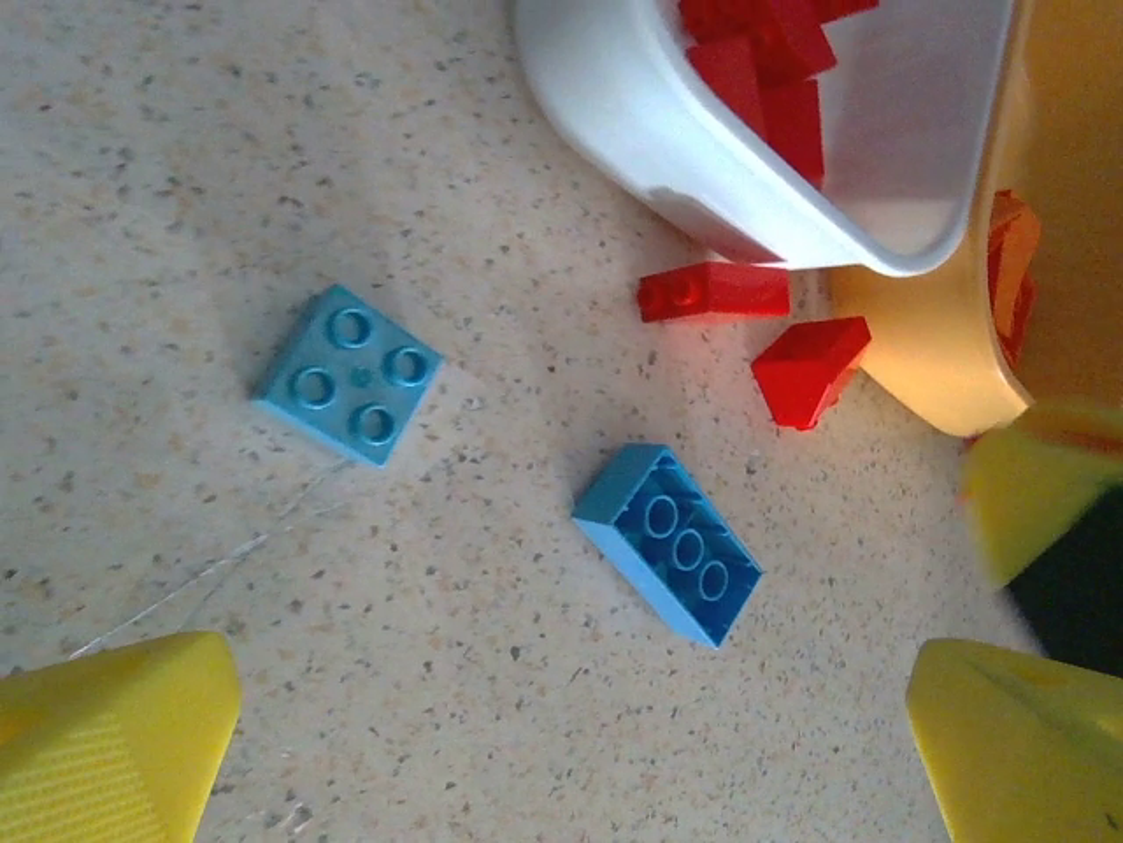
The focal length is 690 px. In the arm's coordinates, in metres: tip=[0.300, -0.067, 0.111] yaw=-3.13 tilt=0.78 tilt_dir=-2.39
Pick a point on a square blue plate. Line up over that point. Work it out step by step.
Square blue plate: at (350, 373)
Spot straight below the gripper: (342, 562)
Offset right in the image ≈ -0.005 m
Offset up in the image ≈ 0.047 m
Image right, in the arm's axes = (cos(yaw), sin(yaw)) = (cos(-3.13), sin(-3.13)) = (-1.000, -0.012)
Image up, in the arm's axes = (-sin(yaw), cos(yaw)) = (0.012, -1.000)
Move = offset right × image right + offset up × image up = -0.005 × (-1.000, -0.012) + 0.047 × (0.012, -1.000) = (0.006, -0.047) m
Goal = tip + move = (0.300, -0.067) + (0.006, -0.047) = (0.306, -0.114) m
Length of the move = √(0.006² + (-0.047)²) = 0.047 m
Lined up already (within 0.02 m)? 0.047 ≥ 0.02, so no
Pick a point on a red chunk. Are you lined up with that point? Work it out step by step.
Red chunk: at (811, 369)
Spot straight below the gripper: (342, 562)
Offset right in the image ≈ 0.156 m
Offset up in the image ≈ 0.056 m
Image right, in the arm's axes = (cos(yaw), sin(yaw)) = (cos(-3.13), sin(-3.13)) = (-1.000, -0.012)
Image up, in the arm's axes = (-sin(yaw), cos(yaw)) = (0.012, -1.000)
Move = offset right × image right + offset up × image up = 0.156 × (-1.000, -0.012) + 0.056 × (0.012, -1.000) = (-0.155, -0.058) m
Goal = tip + move = (0.300, -0.067) + (-0.155, -0.058) = (0.145, -0.125) m
Length of the move = √((-0.155)² + (-0.058)²) = 0.165 m
Lined up (within 0.02 m)? 0.165 ≥ 0.02, so no
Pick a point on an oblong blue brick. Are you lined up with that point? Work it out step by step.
Oblong blue brick: at (669, 543)
Spot straight below the gripper: (342, 562)
Offset right in the image ≈ 0.093 m
Offset up in the image ≈ 0.000 m
Image right, in the arm's axes = (cos(yaw), sin(yaw)) = (cos(-3.13), sin(-3.13)) = (-1.000, -0.012)
Image up, in the arm's axes = (-sin(yaw), cos(yaw)) = (0.012, -1.000)
Move = offset right × image right + offset up × image up = 0.093 × (-1.000, -0.012) + 0.000 × (0.012, -1.000) = (-0.093, -0.001) m
Goal = tip + move = (0.300, -0.067) + (-0.093, -0.001) = (0.207, -0.068) m
Length of the move = √((-0.093)² + (-0.001)²) = 0.093 m
Lined up (within 0.02 m)? 0.093 ≥ 0.02, so no
